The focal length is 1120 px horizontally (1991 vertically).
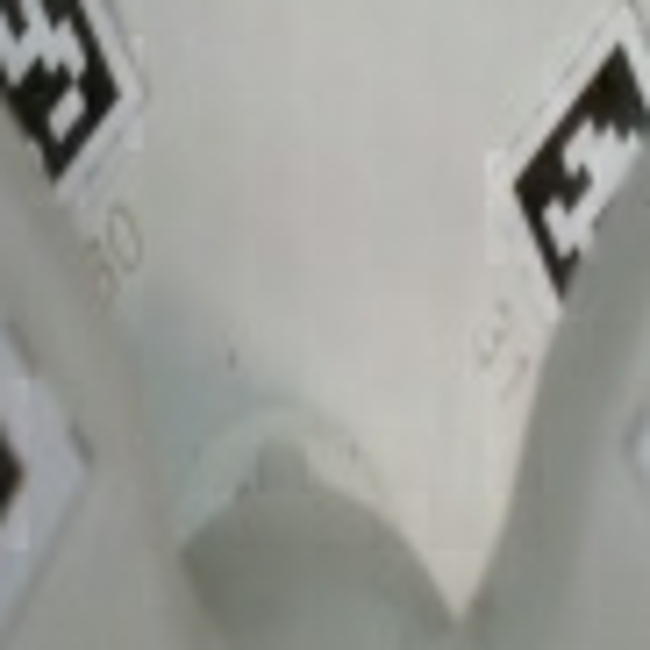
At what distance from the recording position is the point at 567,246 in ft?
0.509

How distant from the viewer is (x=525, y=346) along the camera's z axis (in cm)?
15.0

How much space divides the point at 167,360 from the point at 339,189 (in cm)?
2.9

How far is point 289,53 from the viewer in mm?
167

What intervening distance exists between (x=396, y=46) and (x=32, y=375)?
0.396 ft

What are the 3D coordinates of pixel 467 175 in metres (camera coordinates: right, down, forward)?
(0.020, -0.012, 0.163)

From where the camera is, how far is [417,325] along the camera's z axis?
148 millimetres

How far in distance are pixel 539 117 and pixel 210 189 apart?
0.159ft

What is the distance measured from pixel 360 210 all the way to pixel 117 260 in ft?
0.117

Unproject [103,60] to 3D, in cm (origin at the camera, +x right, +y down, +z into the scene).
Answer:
(-3.2, -2.2, 16.6)

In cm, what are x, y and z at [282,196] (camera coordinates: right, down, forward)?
(-0.6, -1.0, 16.4)

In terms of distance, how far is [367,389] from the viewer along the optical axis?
148 millimetres

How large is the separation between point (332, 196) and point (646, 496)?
10.8cm

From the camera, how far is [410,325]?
0.148m

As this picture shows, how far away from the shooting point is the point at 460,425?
15.0cm

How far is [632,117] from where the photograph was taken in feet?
0.559

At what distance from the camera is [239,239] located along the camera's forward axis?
6.34 inches
